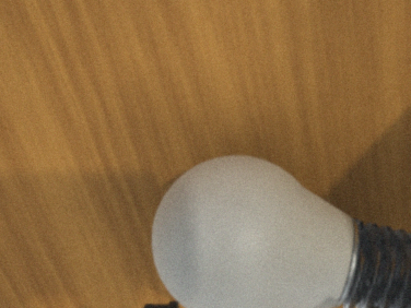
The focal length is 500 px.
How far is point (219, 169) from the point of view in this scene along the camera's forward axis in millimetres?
126

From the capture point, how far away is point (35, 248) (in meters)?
0.180

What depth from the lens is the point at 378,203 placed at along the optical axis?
0.150m

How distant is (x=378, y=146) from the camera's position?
14.3 cm

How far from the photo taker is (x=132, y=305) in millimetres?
185

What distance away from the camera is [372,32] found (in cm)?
13.0

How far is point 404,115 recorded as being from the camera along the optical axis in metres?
0.137

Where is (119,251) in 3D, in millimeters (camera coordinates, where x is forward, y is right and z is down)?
(175, -29, 34)

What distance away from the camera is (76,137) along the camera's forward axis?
0.520 feet

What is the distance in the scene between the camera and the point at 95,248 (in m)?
0.176

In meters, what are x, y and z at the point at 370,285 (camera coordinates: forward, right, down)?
(0.124, 0.042, 0.034)
